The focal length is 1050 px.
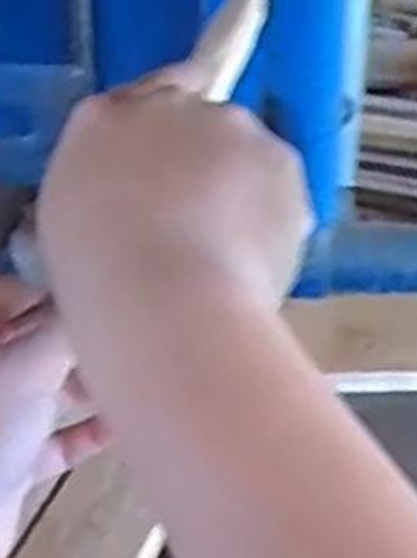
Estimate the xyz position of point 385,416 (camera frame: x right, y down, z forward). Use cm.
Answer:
(11.2, 8.6, 66.9)

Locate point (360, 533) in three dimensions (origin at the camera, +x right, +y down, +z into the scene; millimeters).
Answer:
(36, 59, 253)

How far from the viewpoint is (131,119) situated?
0.345 m

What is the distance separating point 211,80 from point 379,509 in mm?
230

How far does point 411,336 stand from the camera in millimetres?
749

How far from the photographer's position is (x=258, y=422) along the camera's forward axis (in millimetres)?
267

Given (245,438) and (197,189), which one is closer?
(245,438)

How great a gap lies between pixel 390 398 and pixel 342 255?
0.318 m

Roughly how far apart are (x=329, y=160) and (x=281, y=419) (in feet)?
2.162

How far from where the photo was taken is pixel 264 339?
0.289 metres

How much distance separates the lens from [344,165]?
0.932 meters

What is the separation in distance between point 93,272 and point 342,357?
1.507ft

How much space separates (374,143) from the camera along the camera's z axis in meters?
2.555

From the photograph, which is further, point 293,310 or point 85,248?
point 293,310

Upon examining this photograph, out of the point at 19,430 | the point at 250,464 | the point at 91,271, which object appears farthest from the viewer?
the point at 19,430

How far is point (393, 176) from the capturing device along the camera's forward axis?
249.6 centimetres

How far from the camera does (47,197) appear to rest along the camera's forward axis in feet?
1.155

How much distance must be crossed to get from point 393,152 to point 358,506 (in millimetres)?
2335

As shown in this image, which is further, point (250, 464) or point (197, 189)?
point (197, 189)

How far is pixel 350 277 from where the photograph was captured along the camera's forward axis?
1.298 ft

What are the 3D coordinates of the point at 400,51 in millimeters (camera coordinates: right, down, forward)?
(532, -629, 2866)

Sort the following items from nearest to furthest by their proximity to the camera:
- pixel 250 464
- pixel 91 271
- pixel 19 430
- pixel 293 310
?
pixel 250 464, pixel 91 271, pixel 19 430, pixel 293 310
